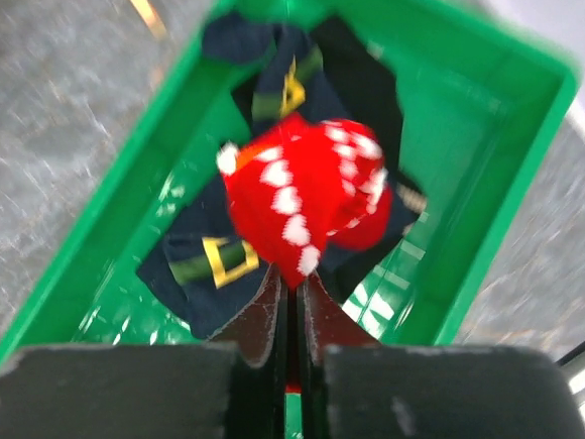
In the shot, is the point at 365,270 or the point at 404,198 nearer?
the point at 404,198

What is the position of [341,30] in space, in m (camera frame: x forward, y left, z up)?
(0.295, -0.037, 0.143)

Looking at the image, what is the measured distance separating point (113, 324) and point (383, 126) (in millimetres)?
257

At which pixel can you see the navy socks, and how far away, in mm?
(232, 267), 268 mm

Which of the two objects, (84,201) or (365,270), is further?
(84,201)

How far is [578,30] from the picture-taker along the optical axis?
1.031ft

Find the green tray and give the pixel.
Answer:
[111, 228]

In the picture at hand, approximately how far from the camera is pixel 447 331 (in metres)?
0.24

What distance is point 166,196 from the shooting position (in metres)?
0.31

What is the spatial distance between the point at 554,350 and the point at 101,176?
0.38 metres

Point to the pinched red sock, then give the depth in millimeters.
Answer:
[307,191], 130 millimeters

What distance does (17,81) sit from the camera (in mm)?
334

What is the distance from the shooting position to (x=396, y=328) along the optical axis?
0.30 metres

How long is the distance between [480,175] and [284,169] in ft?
0.77

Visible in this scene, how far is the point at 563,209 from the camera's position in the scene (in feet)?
1.02

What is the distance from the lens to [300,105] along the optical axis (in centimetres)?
28.5

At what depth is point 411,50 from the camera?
1.036 ft

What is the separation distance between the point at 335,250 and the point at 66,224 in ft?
0.71

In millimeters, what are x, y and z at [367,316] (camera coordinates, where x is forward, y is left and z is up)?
(300, -58, -74)

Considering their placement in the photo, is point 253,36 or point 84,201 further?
point 84,201
